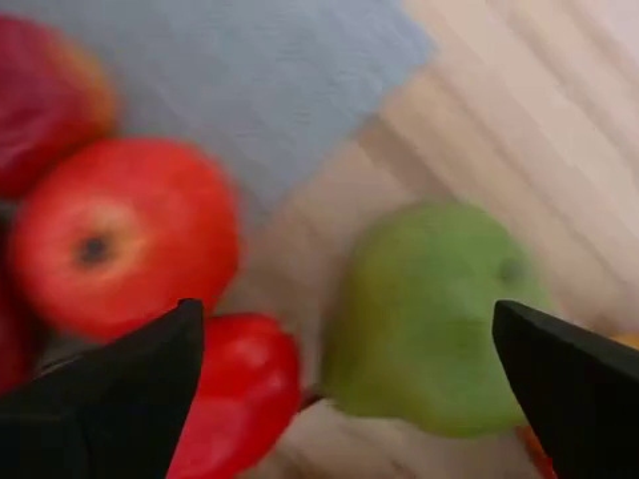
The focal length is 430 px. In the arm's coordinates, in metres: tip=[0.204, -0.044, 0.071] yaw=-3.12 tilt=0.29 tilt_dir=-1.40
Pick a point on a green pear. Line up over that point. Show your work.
Green pear: at (431, 319)
Where the gripper would land: (350, 271)
Error right in the image ≈ 0.023 m
Error up in the image ≈ -0.005 m
Image right, in the arm's axes = (cos(yaw), sin(yaw)) = (cos(-3.12), sin(-3.12)) = (-1.000, -0.022)
Image up, in the arm's axes = (-sin(yaw), cos(yaw)) = (0.022, -1.000)
Move = error right * image right + error up * image up = 0.023 * (-1.000, -0.022) + (-0.005) * (0.022, -1.000) = (-0.023, 0.004) m
Goal = tip + move = (0.204, -0.044) + (-0.023, 0.004) = (0.181, -0.040) m
Distance to move = sqrt((-0.023)^2 + 0.004^2) = 0.023 m
Lined up before the move (within 0.02 m)? 0.023 >= 0.02, so no
